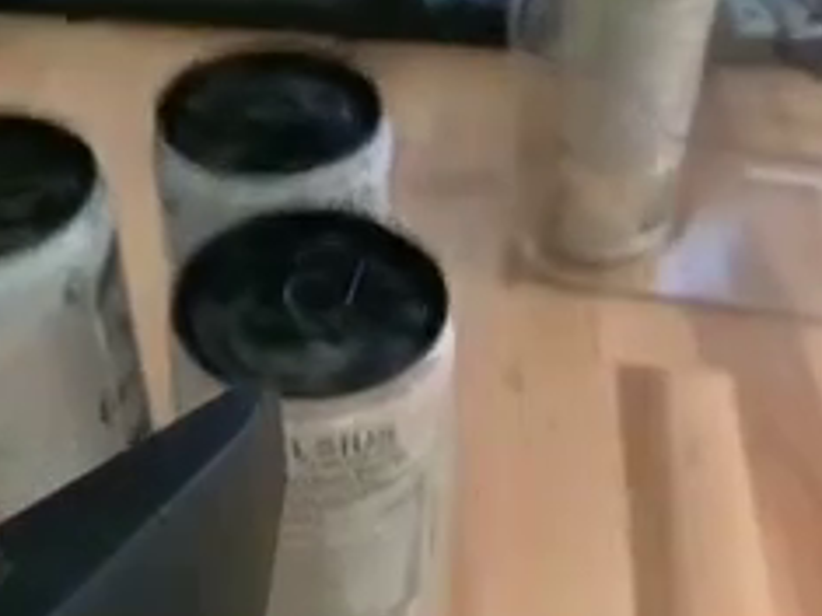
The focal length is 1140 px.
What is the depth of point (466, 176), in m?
0.517
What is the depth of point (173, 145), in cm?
25.9
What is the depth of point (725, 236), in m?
0.494
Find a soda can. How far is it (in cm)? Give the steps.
Position in the image: (274, 134)
Endpoints: (158, 168), (384, 116)
Span in pixels = sqrt((384 - 158)^2 + (168 - 116)^2) = 232 px
True span ≈ 5.3 cm
Depth = focal length * true span / span in pixels = 1140 * 5.3 / 232 = 26.0 cm
